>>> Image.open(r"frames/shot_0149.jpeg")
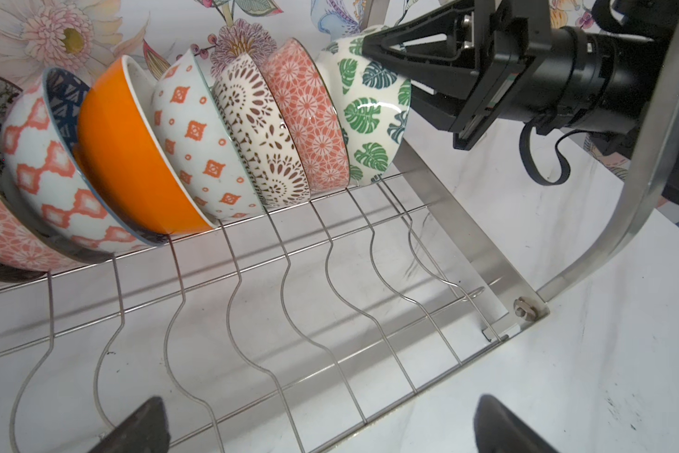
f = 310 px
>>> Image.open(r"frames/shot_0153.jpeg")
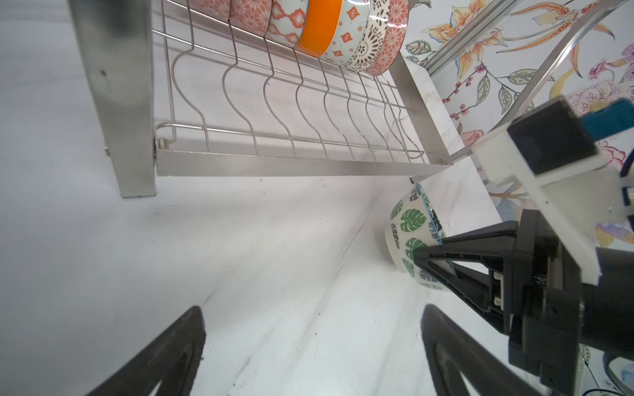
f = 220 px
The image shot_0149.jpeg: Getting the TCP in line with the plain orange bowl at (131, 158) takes 10.2 centimeters to the left and 4.7 centimeters up.
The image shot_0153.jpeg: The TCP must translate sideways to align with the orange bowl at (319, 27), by 0.6 centimeters to the right.
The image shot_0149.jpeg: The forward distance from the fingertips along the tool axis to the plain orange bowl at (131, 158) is 10.6 centimeters.
